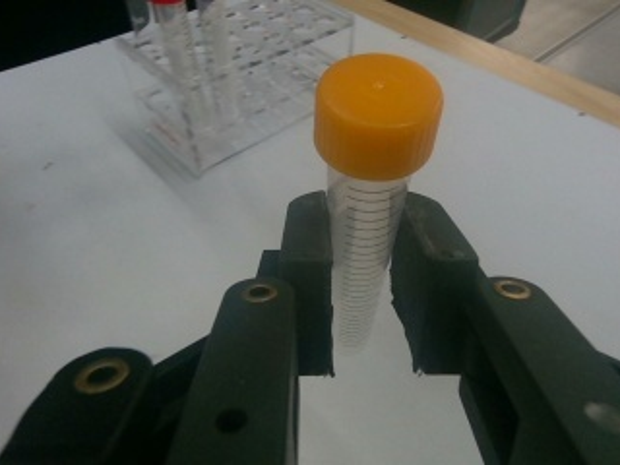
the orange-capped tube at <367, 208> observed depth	8 centimetres
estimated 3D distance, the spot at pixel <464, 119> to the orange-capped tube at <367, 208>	32 centimetres
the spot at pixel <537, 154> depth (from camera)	33 centimetres
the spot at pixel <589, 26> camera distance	206 centimetres
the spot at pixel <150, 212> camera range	29 centimetres
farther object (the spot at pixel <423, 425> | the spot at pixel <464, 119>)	the spot at pixel <464, 119>
